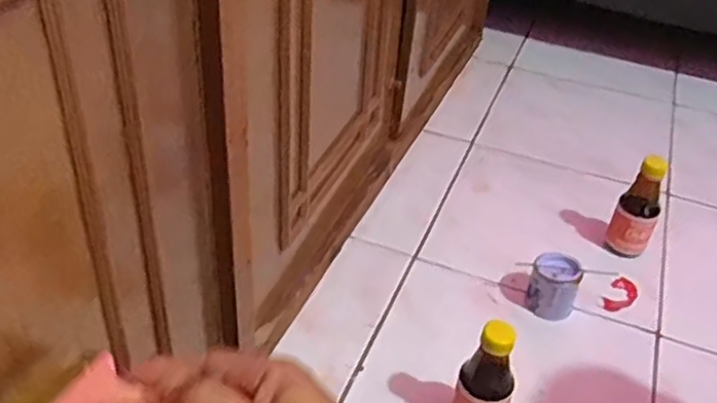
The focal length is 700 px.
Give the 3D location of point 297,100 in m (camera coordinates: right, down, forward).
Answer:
(-0.058, -0.097, 0.671)

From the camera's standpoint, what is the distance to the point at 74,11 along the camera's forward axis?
36.4 centimetres

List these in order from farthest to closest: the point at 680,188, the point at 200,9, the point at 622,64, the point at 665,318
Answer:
1. the point at 622,64
2. the point at 680,188
3. the point at 665,318
4. the point at 200,9

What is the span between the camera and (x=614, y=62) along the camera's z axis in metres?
1.409

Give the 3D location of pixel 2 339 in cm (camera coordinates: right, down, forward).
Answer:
(-19.2, 7.4, 38.4)

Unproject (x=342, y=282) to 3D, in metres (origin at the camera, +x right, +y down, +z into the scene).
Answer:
(-0.020, 0.098, 0.855)

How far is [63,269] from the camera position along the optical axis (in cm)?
41.6

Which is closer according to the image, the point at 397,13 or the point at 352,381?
the point at 352,381

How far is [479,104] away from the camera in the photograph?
4.099 feet

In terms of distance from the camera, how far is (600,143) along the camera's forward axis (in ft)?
3.681

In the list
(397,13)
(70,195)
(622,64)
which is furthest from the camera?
(622,64)

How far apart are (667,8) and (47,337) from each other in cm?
123.5

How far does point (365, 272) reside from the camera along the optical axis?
874 millimetres

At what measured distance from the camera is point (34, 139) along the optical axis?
36.9 centimetres

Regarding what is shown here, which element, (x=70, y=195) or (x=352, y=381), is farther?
(x=352, y=381)

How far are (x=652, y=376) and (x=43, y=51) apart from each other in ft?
2.289

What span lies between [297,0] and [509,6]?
0.908 m

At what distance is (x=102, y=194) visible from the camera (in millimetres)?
429

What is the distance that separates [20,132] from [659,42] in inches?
51.57

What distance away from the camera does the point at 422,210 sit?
101.6cm

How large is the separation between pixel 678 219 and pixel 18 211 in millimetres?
907

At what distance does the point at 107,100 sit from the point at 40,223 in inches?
3.14

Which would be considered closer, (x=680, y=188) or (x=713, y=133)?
(x=680, y=188)
